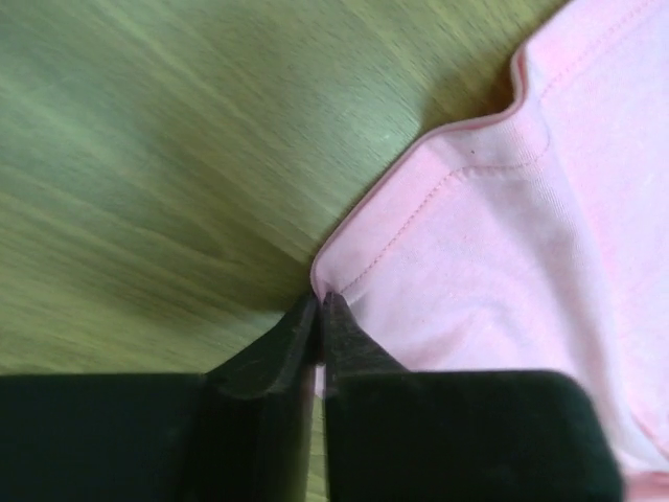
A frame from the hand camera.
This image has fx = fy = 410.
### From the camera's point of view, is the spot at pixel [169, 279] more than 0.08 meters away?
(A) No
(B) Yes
B

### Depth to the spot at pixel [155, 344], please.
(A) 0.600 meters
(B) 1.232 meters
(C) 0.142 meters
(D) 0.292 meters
C

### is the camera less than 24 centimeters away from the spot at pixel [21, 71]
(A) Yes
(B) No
A

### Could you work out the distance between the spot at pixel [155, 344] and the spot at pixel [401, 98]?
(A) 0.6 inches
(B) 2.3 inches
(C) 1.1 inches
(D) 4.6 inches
D

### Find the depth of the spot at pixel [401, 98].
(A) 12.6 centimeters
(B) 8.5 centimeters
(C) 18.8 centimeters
A

